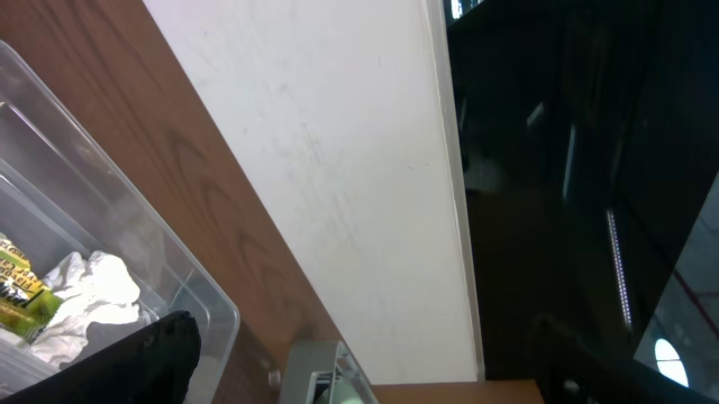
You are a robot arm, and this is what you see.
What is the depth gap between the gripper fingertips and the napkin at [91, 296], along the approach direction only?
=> 18.2 centimetres
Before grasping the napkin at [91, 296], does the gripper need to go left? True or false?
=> true
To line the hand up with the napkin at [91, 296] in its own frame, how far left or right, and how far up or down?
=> 24.2 centimetres left, then 14.5 centimetres down
